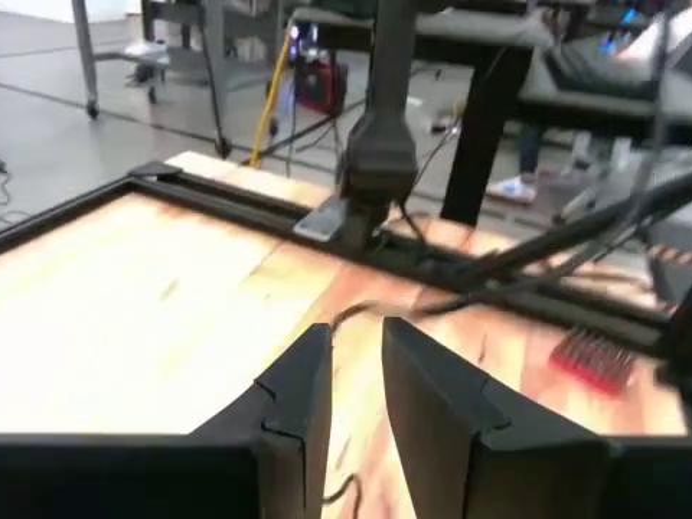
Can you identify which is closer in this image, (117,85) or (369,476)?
(369,476)

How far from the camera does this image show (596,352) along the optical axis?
485mm

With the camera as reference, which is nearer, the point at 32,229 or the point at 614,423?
the point at 614,423

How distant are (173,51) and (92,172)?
48.08 inches

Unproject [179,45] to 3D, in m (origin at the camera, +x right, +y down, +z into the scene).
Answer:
(-1.215, -1.561, 3.316)

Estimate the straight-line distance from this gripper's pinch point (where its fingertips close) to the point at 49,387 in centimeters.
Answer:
37.7

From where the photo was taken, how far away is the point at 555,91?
832 millimetres

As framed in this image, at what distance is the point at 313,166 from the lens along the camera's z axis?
2.828 m

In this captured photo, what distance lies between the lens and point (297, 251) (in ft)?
1.976

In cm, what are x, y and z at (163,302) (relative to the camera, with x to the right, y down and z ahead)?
(-19.6, 4.6, 48.7)

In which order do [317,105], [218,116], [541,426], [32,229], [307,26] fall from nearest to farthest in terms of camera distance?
1. [541,426]
2. [32,229]
3. [307,26]
4. [218,116]
5. [317,105]

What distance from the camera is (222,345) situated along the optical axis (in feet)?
1.460

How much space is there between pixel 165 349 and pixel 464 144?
0.702m

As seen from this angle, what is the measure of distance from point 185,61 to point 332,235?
117.89 inches

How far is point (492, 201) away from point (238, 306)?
7.300 ft

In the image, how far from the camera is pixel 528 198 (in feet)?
8.188

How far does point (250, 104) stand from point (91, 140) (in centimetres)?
113.3

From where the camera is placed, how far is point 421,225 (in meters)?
0.699

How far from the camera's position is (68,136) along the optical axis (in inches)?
109.50

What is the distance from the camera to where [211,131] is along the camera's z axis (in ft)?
10.053

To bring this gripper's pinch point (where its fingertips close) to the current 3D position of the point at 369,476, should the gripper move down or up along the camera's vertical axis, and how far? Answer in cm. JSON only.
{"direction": "down", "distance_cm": 14.4}

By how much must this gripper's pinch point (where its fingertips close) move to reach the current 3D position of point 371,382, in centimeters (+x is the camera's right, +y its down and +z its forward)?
(2.1, 9.3, 32.2)

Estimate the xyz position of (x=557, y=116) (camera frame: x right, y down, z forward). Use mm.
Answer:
(361, -247, 830)

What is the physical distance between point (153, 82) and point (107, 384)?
3.767 meters

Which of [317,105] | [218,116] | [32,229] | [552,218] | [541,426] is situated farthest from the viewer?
[317,105]

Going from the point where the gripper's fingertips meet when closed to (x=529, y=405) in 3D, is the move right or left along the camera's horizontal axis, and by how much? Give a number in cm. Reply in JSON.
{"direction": "right", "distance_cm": 2.4}

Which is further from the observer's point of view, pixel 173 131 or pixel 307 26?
pixel 173 131
